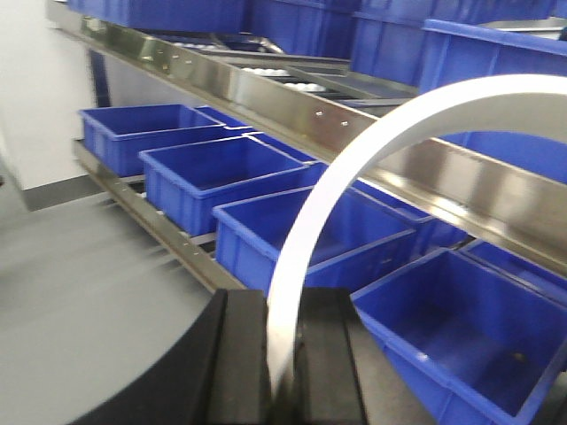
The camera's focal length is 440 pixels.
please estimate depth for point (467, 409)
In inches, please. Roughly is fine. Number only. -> 29
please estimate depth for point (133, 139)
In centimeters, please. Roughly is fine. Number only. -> 156
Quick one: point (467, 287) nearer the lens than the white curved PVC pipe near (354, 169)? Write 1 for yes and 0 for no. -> 0
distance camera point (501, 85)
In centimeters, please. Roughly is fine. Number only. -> 12
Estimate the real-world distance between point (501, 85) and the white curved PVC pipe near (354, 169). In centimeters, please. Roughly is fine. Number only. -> 5
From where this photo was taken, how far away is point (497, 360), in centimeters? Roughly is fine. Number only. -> 101
